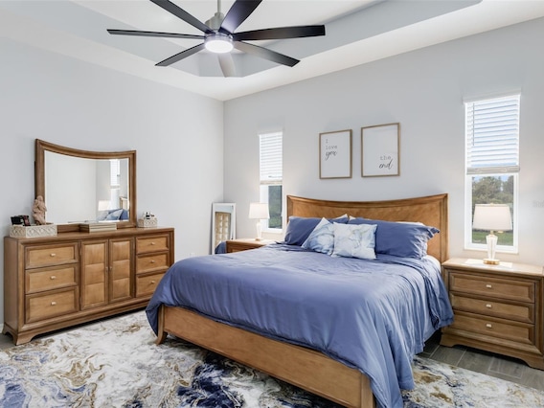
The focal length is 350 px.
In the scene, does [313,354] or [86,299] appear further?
[86,299]

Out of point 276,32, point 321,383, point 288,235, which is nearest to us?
point 321,383

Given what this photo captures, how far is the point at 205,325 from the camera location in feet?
8.88

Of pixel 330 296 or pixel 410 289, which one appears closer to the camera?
pixel 330 296

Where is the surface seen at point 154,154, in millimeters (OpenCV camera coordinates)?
(-1604, -673, 4699)

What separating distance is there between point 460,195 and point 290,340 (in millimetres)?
2402

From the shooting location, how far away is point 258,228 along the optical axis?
4816mm

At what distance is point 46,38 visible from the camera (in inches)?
131

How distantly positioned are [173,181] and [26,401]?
3.20 metres

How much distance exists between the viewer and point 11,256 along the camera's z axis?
10.4ft

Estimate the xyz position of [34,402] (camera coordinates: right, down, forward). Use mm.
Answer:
(-1515, 1270, 2173)

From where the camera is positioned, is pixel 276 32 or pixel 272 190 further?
pixel 272 190

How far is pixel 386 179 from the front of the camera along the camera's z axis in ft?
13.2

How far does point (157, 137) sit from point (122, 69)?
942mm

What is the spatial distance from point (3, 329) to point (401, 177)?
172 inches

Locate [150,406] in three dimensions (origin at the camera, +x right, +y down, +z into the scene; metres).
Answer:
(-0.75, 1.26, 2.14)

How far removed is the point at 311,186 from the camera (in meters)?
4.65

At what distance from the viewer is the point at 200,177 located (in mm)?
5345

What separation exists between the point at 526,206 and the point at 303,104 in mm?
2761

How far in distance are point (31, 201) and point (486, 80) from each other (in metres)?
4.65

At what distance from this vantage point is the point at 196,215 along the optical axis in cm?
529

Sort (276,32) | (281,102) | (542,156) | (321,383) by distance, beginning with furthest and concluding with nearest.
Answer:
1. (281,102)
2. (542,156)
3. (276,32)
4. (321,383)

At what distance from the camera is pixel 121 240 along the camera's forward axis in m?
3.84
